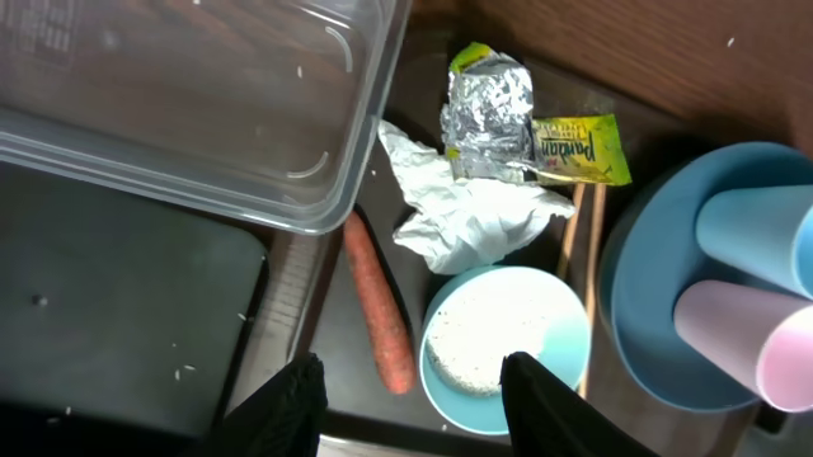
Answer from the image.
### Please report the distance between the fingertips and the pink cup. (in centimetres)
~29.1 cm.

